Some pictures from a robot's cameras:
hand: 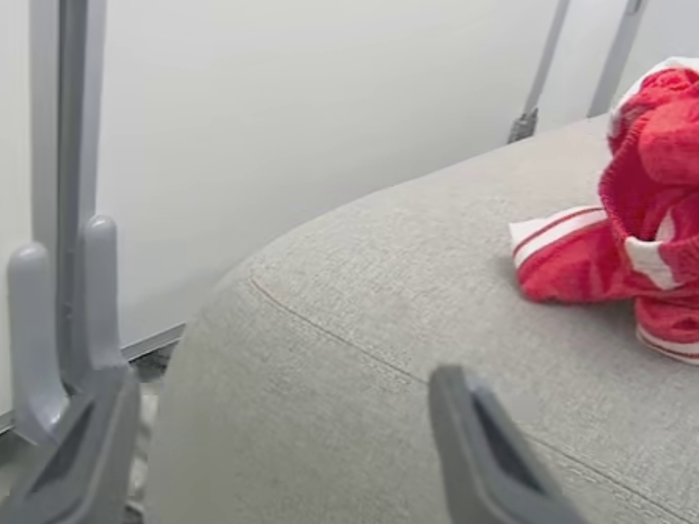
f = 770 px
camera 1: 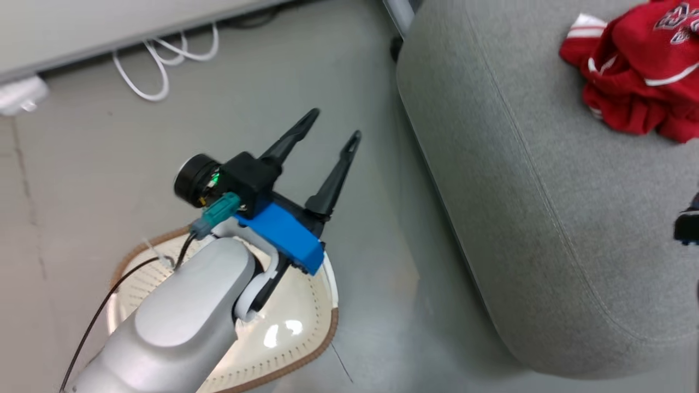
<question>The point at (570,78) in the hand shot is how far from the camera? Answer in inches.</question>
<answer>Approximately 60.6 inches.</answer>
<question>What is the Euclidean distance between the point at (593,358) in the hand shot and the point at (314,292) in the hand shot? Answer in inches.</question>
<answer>Close to 5.9 inches.</answer>
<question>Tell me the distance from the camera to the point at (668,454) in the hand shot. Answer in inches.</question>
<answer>About 13.3 inches from the camera.</answer>
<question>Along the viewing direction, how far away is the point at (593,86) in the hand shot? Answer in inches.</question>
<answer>Its depth is about 59.9 inches.</answer>
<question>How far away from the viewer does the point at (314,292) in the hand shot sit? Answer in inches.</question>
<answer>About 17.0 inches.</answer>
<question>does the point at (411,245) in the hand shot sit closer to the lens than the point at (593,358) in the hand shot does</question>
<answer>no</answer>
